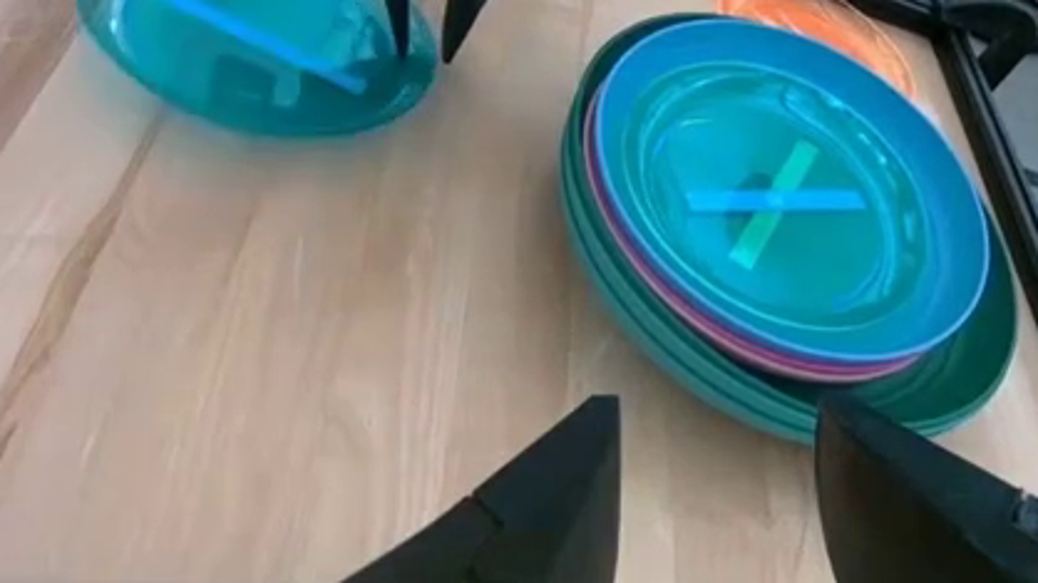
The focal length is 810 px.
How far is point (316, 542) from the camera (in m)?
0.279
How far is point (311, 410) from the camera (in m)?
0.303
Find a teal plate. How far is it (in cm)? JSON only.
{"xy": [261, 48], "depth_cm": 37.6}
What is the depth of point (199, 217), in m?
0.328
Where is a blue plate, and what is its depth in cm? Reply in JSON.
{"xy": [795, 204], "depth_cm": 39.1}
